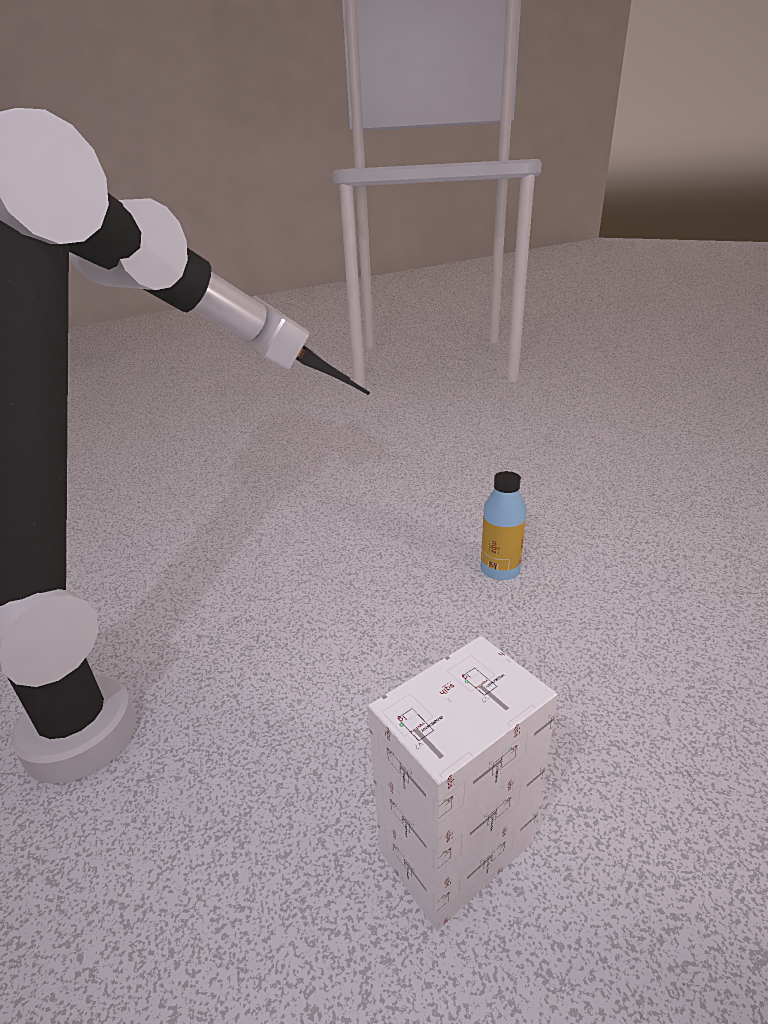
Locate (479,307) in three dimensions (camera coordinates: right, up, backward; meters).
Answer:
(0.377, 0.807, -2.171)

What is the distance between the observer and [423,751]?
297 millimetres

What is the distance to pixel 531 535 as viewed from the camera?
76.1cm

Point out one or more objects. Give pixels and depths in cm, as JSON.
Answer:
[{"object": "box", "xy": [459, 773], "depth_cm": 29.0}]

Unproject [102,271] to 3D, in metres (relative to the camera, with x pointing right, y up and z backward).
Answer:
(-0.249, 0.212, -0.485)

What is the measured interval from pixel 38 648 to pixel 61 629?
1.9cm

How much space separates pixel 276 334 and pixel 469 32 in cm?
126.2

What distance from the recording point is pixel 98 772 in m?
0.474

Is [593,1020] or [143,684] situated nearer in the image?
[593,1020]

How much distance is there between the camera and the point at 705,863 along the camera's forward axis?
0.390m

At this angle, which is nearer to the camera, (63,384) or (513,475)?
(63,384)

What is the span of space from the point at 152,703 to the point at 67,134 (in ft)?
1.523

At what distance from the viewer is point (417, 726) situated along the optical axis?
311 millimetres

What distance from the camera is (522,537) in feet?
2.160

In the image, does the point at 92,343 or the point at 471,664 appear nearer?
the point at 471,664

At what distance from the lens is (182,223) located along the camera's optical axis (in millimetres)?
2328

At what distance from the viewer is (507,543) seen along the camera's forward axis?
650 millimetres

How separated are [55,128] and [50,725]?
17.08 inches
